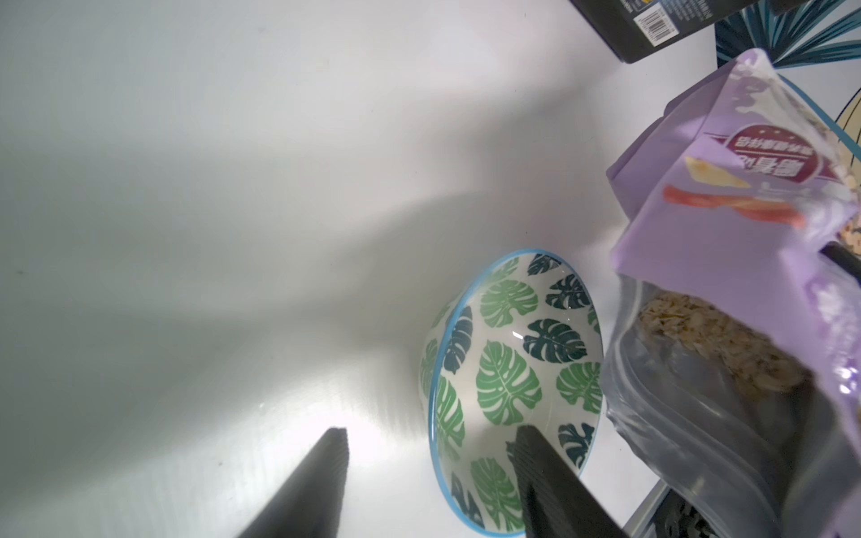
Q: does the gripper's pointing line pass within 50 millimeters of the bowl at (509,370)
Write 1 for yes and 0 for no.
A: 0
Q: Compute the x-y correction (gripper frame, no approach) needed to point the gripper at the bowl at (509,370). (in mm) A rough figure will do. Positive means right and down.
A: [50, 51]
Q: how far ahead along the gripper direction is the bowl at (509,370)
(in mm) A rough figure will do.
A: 79
